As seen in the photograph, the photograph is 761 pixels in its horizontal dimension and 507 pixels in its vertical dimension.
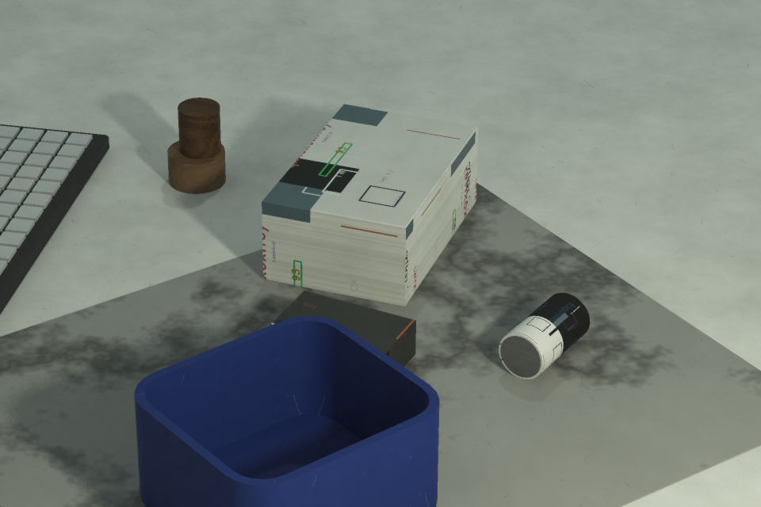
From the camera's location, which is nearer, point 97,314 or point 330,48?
point 97,314

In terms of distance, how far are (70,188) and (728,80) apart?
54.5cm

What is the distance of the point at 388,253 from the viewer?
1539 millimetres

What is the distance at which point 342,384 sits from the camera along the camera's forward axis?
1.41 m

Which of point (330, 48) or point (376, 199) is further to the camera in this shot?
point (330, 48)

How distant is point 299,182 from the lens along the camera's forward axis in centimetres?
157.6

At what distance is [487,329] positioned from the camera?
60.30 inches

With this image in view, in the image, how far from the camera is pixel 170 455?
131.5cm

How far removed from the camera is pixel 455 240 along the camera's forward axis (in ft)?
5.36

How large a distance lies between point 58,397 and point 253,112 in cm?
41.2

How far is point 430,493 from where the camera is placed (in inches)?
53.08

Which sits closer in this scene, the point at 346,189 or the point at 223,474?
the point at 223,474

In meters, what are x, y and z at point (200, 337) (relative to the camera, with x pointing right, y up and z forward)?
(-0.118, -0.055, 1.522)

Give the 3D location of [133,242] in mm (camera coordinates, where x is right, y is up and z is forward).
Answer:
(-174, 8, 1630)

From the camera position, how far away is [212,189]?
1694 millimetres

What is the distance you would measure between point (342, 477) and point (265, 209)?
12.28 inches

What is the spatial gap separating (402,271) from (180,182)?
228mm
